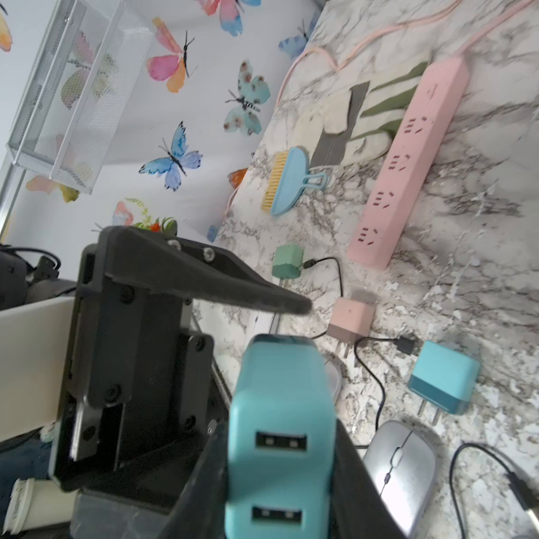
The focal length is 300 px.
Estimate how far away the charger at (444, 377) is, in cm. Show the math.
Physical size: about 4.3 cm
Edges: (434, 404), (454, 351)
Size in the image = sqrt((454 - 434)^2 + (404 - 351)^2) = 57 px
Depth = focal length * physical size / size in the image = 300 * 4.3 / 57 = 22.6 cm
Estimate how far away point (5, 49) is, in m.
0.505
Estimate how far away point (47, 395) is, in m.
0.116
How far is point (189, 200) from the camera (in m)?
0.729
